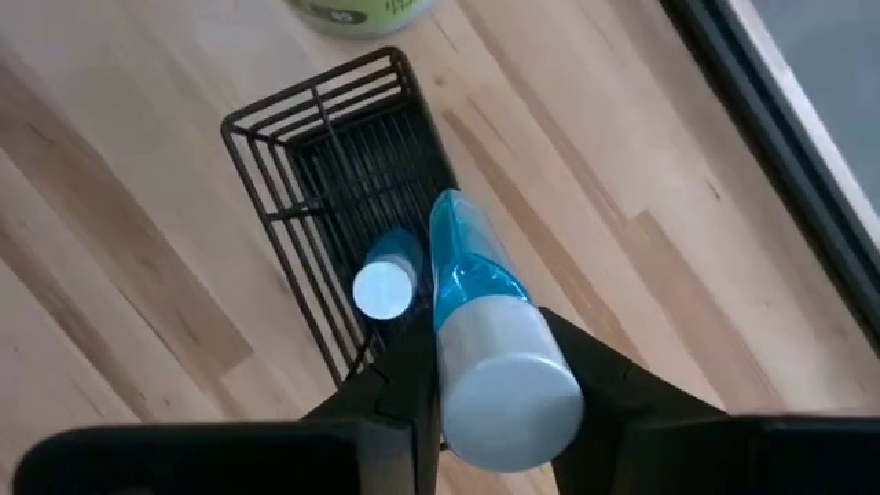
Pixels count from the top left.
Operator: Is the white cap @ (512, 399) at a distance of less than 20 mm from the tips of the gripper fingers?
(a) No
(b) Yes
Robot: (a)
